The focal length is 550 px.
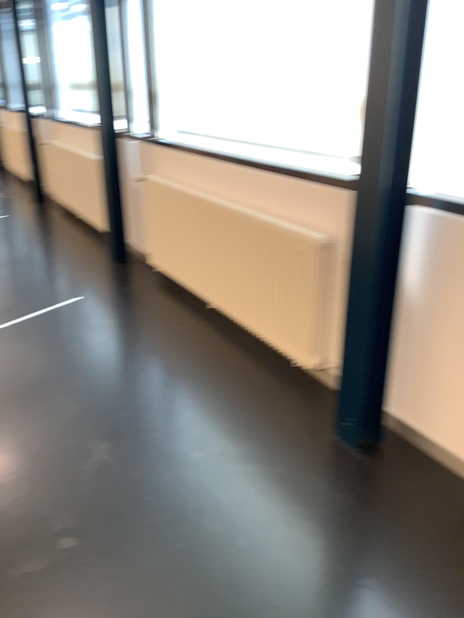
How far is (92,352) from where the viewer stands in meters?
3.44

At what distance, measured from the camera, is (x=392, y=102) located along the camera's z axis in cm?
207

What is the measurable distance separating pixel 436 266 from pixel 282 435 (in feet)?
3.48

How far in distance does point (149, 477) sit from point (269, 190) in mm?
1603

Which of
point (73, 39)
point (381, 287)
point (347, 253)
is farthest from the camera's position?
point (73, 39)

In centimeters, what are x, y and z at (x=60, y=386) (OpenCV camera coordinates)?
(-95, 43, 306)

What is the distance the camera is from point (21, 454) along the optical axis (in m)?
2.51

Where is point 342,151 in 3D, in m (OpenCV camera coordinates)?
(0.42, -0.60, 2.10)

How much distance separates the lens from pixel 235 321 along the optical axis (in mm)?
3353

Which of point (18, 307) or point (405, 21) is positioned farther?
point (18, 307)

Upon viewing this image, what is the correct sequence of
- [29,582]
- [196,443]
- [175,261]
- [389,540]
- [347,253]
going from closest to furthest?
1. [29,582]
2. [389,540]
3. [347,253]
4. [196,443]
5. [175,261]

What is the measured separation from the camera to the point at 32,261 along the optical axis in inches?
194

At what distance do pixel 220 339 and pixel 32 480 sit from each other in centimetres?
158

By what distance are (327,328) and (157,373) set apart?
4.03ft

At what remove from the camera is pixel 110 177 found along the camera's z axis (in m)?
4.73

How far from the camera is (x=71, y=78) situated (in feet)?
15.7

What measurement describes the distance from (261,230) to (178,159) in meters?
1.22

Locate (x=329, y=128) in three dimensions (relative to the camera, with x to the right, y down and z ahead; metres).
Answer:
(0.37, -0.68, 2.08)

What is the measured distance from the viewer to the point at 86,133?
4.79 metres

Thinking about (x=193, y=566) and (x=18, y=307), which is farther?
(x=18, y=307)

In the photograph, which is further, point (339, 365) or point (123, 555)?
point (339, 365)

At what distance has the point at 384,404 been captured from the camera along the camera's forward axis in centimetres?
257

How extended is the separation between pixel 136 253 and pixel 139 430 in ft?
7.02
